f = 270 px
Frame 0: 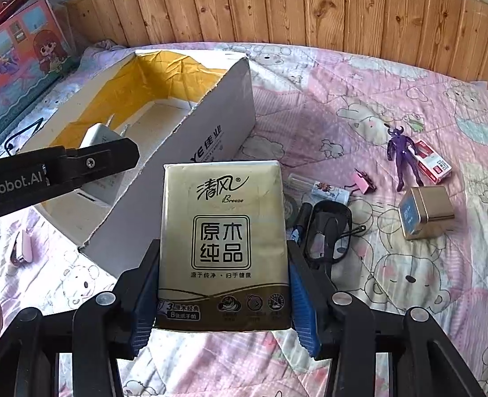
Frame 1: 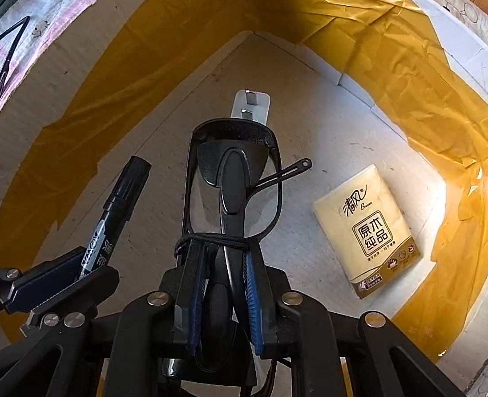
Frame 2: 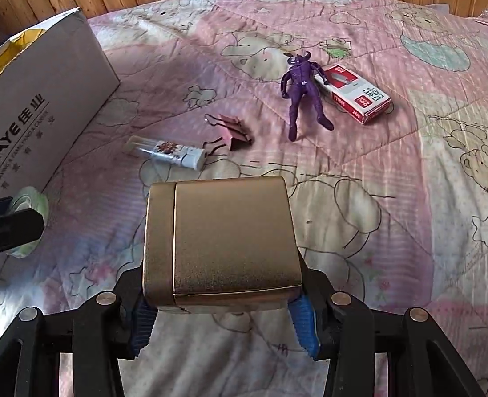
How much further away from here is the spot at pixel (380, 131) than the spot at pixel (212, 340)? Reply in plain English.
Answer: Taking the spot at pixel (212, 340) as the reference, the spot at pixel (380, 131) is farther away by 56 mm.
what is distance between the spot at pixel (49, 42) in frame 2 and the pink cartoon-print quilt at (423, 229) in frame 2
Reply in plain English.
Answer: Going straight from the spot at pixel (49, 42) in frame 2 to the pink cartoon-print quilt at (423, 229) in frame 2 covers 347 mm.
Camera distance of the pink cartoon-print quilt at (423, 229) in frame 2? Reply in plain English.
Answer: From where the picture was taken, the pink cartoon-print quilt at (423, 229) in frame 2 is about 156 mm away.
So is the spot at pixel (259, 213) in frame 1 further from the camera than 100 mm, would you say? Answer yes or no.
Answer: Yes
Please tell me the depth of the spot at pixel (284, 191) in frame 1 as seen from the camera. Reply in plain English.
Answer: The spot at pixel (284, 191) in frame 1 sits 185 mm from the camera.
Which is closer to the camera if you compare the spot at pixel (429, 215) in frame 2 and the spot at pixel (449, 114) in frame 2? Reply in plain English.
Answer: Depth-wise, of the spot at pixel (429, 215) in frame 2 and the spot at pixel (449, 114) in frame 2, the nearer is the spot at pixel (429, 215) in frame 2.
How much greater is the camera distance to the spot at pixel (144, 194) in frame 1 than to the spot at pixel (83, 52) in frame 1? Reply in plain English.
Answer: The spot at pixel (144, 194) in frame 1 is farther from the camera than the spot at pixel (83, 52) in frame 1 by 86 mm.
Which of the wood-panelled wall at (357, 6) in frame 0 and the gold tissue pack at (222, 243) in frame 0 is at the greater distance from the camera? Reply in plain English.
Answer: From the camera's viewpoint, the farther of the wood-panelled wall at (357, 6) in frame 0 and the gold tissue pack at (222, 243) in frame 0 is the wood-panelled wall.
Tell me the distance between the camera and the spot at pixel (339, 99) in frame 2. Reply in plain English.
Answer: The distance from the camera to the spot at pixel (339, 99) in frame 2 comes out to 214 mm.
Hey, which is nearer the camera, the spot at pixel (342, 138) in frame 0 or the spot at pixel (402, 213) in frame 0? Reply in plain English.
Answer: When the spot at pixel (342, 138) in frame 0 and the spot at pixel (402, 213) in frame 0 are compared by distance to the camera, the closer is the spot at pixel (402, 213) in frame 0.
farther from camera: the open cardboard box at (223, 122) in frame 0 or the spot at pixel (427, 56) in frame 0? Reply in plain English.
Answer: Of the open cardboard box at (223, 122) in frame 0 and the spot at pixel (427, 56) in frame 0, the one farther from the camera is the spot at pixel (427, 56) in frame 0.
